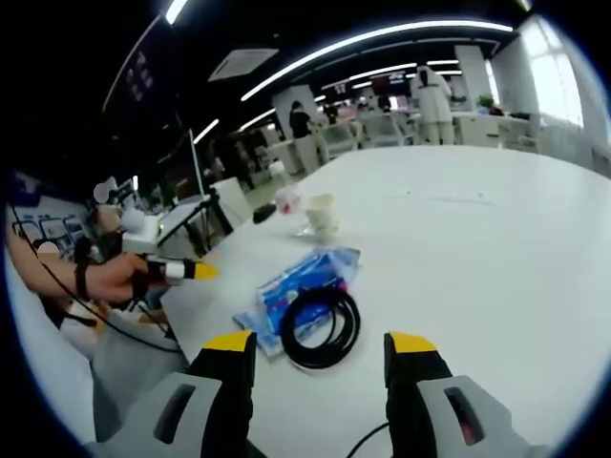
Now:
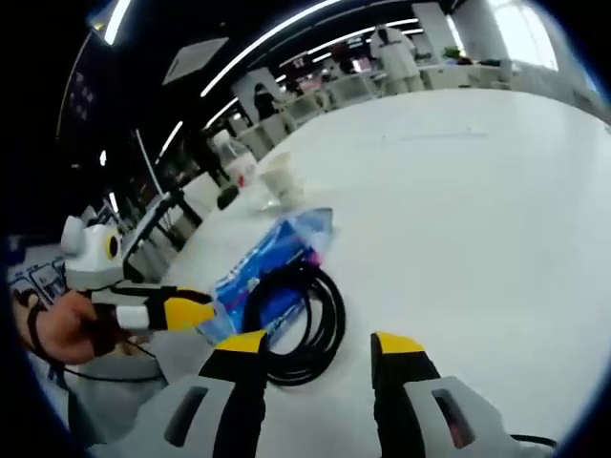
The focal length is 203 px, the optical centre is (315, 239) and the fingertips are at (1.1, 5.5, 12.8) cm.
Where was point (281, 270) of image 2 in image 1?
[317, 290]
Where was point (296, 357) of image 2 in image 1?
[320, 350]
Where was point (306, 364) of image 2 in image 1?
[326, 356]
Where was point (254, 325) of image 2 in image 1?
[289, 326]
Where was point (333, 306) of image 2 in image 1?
[353, 321]
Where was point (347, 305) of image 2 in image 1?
[363, 322]
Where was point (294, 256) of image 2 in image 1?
[329, 281]
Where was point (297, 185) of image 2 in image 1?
[333, 224]
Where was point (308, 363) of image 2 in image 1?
[328, 355]
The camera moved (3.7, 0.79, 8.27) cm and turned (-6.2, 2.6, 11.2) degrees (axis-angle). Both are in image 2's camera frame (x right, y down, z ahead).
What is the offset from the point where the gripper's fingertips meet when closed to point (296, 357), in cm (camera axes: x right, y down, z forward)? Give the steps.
Same point in image 1: (320, 350)
Lens distortion: noticeable, but triangulation still works here
With the camera's turn undone = (320, 350) rotated by (6.2, -2.6, -11.2) degrees = (329, 321)
Shift in y = 321 - 357 = -36 px
Pixels from centre = 321 - 239 = 82 px
Depth = (focal length * move down - pixels from centre * move ahead) / shift = (203 * 0.79 - 82 * 8.27) / (-36) = (160.37 - 678.14) / (-36) = -517.77 / (-36) = 14.4 cm
Right of the camera: about -1.5 cm
Down from the camera: about 9.6 cm
From the fingertips = (right, down, depth) - fingertips = (-1.5, 9.6, 14.4) - (1.1, 5.5, 12.8) = (-2.6, 4.1, 1.6) cm
Between the fingers? no
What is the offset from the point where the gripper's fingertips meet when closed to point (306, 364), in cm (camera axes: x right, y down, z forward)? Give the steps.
Same point in image 1: (326, 356)
Lens distortion: noticeable, but triangulation still works here
With the camera's turn undone = (326, 356) rotated by (6.2, -2.6, -11.2) degrees = (336, 325)
Shift in y = 325 - 364 = -39 px
Pixels from centre = 325 - 239 = 86 px
Depth = (focal length * move down - pixels from centre * move ahead) / shift = (203 * 0.79 - 86 * 8.27) / (-39) = (160.37 - 711.22) / (-39) = -550.85 / (-39) = 14.1 cm
Right of the camera: about -0.7 cm
Down from the camera: about 10.1 cm
From the fingertips = (right, down, depth) - fingertips = (-0.7, 10.1, 14.1) - (1.1, 5.5, 12.8) = (-1.8, 4.6, 1.3) cm
Between the fingers? no
